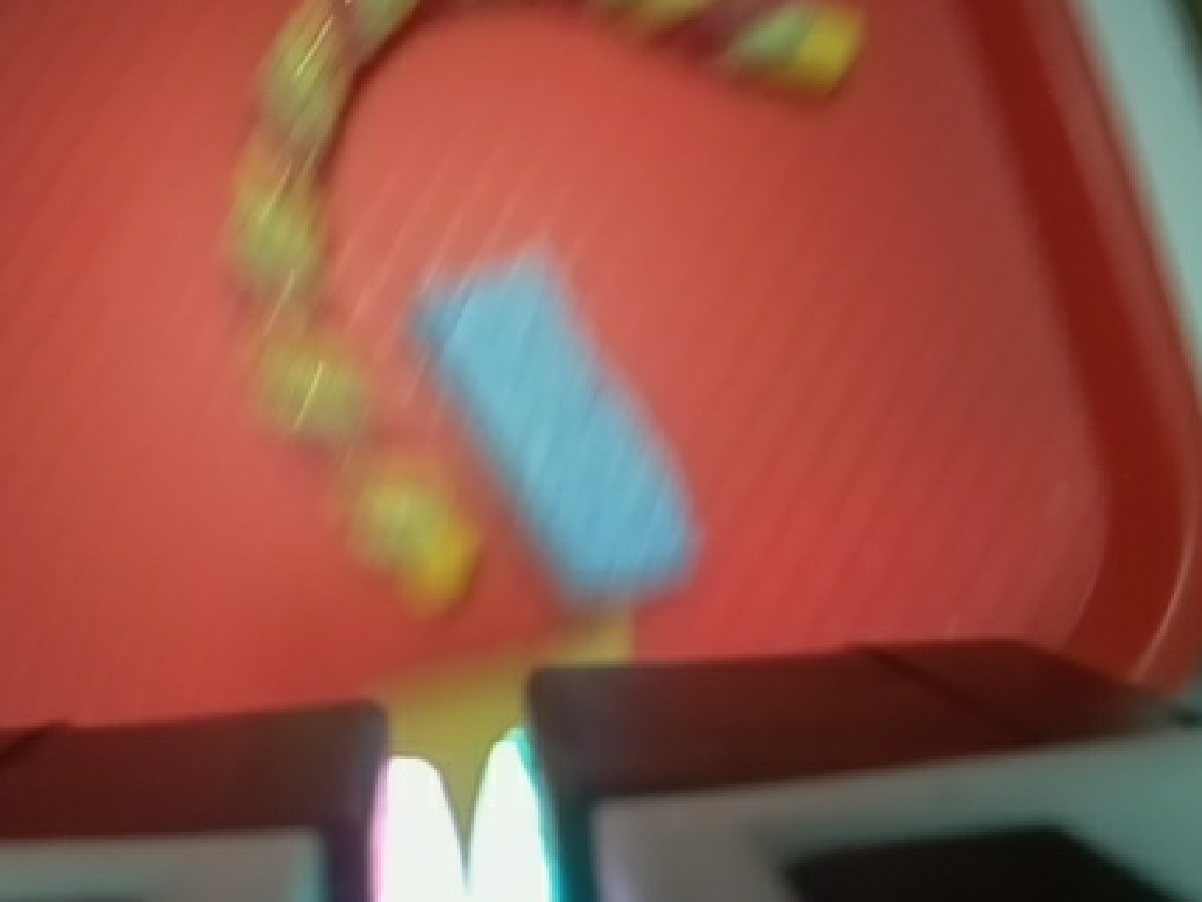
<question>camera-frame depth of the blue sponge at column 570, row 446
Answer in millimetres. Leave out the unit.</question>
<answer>183</answer>
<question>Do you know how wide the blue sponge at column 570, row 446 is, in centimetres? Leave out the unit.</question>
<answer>3.0</answer>
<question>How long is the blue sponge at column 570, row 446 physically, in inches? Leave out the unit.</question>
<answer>2.9</answer>
